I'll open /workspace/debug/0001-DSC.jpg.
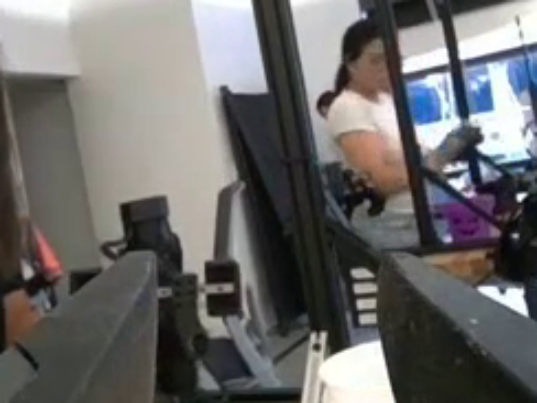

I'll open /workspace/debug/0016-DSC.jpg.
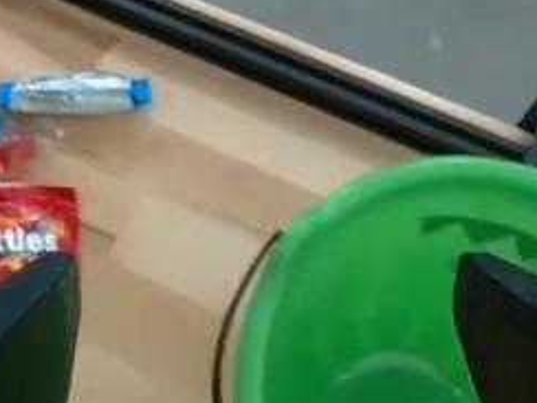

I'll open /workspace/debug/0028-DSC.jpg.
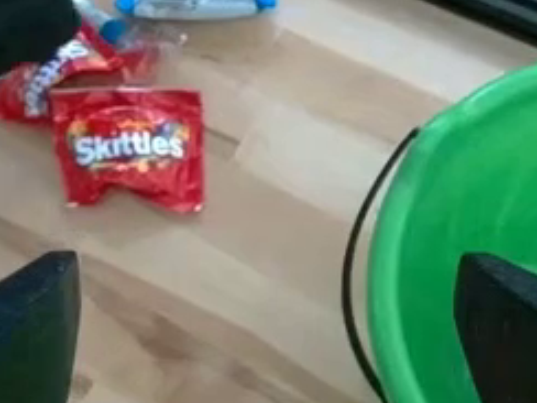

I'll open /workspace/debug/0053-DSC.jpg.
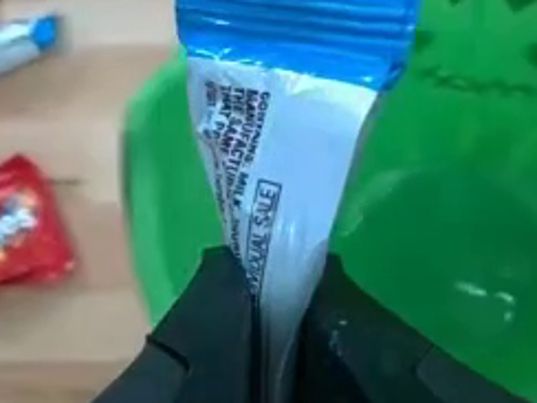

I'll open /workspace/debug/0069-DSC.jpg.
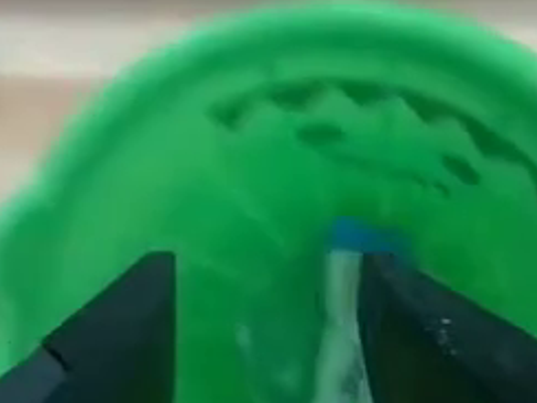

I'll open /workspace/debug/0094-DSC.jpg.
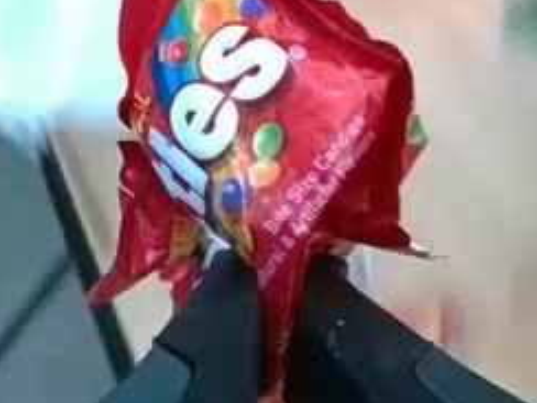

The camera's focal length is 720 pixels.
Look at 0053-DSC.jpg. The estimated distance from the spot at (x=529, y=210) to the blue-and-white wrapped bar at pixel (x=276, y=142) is 0.24 m.
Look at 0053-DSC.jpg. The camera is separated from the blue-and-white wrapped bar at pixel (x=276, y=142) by 0.09 m.
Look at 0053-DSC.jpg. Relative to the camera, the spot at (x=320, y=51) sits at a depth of 0.09 m.
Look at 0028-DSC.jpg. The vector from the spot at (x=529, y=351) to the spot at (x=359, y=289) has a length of 0.27 m.
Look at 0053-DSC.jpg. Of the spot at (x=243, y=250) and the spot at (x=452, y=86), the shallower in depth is the spot at (x=243, y=250).
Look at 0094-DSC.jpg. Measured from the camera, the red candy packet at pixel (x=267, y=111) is 0.09 m away.
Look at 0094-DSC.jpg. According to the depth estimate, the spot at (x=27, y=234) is 2.10 m from the camera.
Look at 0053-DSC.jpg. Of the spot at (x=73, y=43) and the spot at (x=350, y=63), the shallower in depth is the spot at (x=350, y=63).
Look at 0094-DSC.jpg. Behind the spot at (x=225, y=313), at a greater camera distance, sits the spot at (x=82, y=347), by 1.74 m.
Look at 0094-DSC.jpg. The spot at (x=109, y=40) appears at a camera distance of 0.35 m.
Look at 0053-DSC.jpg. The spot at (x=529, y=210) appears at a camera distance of 0.30 m.
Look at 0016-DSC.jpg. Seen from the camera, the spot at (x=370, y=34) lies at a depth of 1.53 m.
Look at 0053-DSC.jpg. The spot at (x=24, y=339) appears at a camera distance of 0.34 m.
